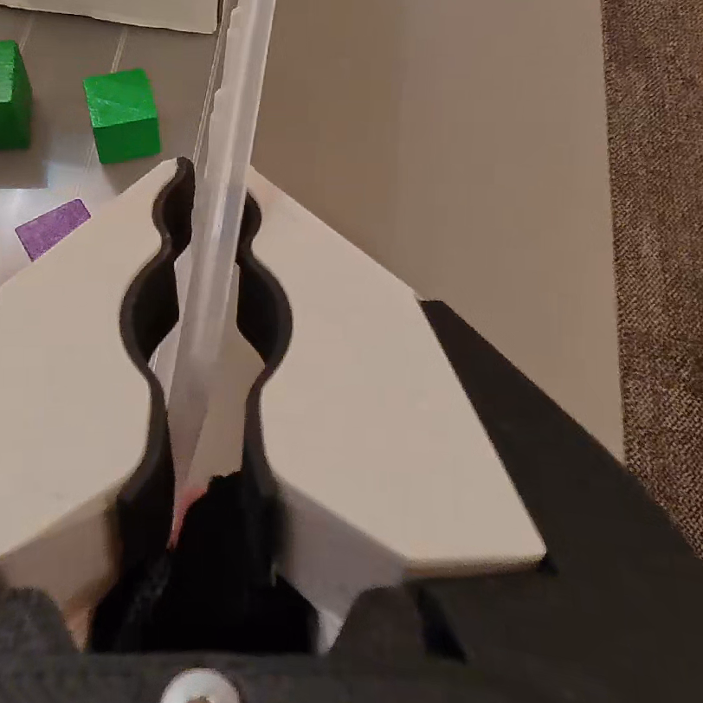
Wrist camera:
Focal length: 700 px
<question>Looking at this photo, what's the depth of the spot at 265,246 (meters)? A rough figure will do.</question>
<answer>0.10 m.</answer>
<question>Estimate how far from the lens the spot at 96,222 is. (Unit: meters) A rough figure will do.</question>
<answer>0.10 m.</answer>
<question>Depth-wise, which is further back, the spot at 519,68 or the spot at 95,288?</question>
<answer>The spot at 519,68.</answer>
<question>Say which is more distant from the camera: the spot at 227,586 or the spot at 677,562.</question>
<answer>The spot at 227,586.</answer>
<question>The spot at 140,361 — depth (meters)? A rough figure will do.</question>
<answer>0.09 m.</answer>
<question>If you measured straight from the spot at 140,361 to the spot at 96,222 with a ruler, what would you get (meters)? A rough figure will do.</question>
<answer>0.03 m.</answer>
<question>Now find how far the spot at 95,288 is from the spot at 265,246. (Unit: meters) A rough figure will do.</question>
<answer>0.03 m.</answer>
